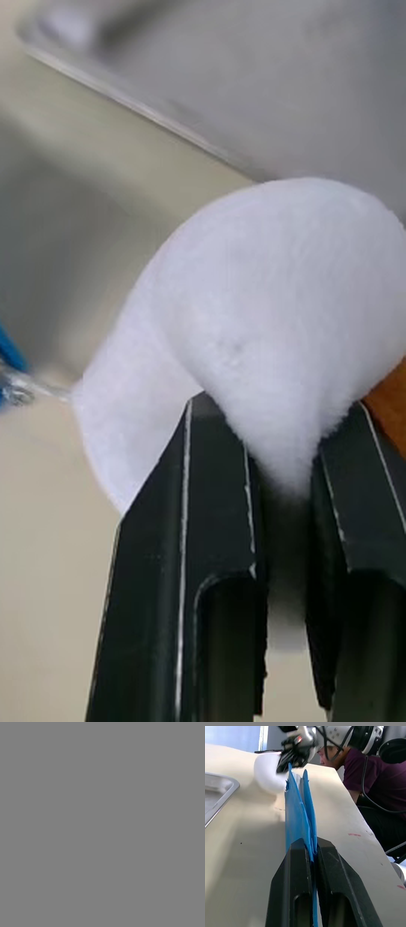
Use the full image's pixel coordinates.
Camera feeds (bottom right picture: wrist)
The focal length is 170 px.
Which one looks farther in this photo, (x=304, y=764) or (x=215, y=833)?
(x=304, y=764)

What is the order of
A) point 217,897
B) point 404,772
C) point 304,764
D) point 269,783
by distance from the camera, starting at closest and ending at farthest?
point 217,897 < point 269,783 < point 304,764 < point 404,772

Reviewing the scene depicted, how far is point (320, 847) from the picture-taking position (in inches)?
3.08

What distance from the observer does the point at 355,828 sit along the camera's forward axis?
0.29m

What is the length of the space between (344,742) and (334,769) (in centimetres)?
31.9

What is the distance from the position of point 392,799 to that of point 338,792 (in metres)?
0.57

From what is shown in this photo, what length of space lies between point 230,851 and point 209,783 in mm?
195

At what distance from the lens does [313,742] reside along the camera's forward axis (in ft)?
1.03

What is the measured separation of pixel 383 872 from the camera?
0.678 ft

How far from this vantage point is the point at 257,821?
0.785ft

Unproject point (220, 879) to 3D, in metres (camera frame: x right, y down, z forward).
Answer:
(-0.079, 0.049, 0.147)

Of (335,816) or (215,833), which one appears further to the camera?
(335,816)

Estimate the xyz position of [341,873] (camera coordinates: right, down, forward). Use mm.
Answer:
(14, 19, 65)

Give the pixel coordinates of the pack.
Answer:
(297,814)

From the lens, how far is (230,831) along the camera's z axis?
0.678 feet

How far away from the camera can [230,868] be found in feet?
0.52

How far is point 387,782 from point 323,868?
0.89 metres

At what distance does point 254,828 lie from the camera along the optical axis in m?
0.22
